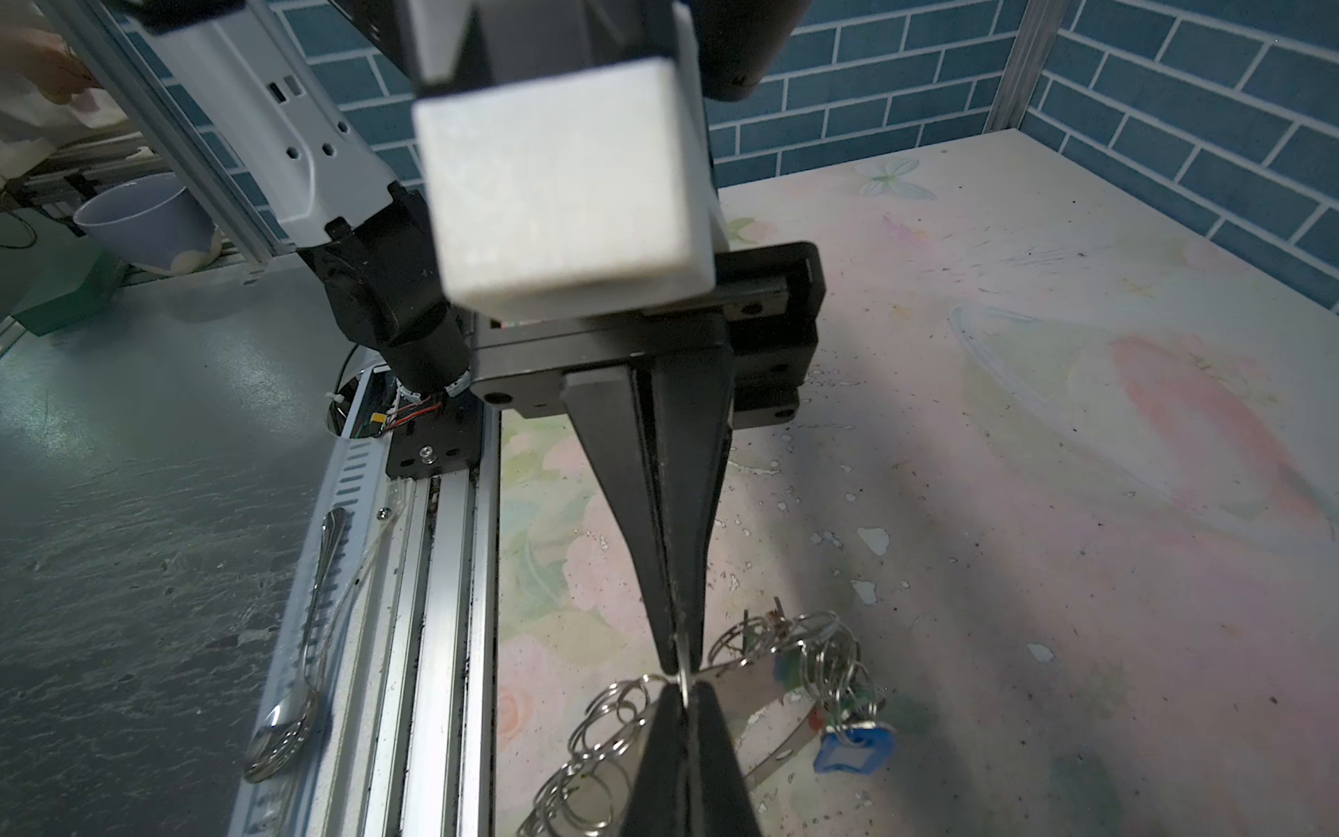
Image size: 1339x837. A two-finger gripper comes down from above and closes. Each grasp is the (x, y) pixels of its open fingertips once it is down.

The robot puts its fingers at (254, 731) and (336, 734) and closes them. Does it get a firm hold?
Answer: Yes

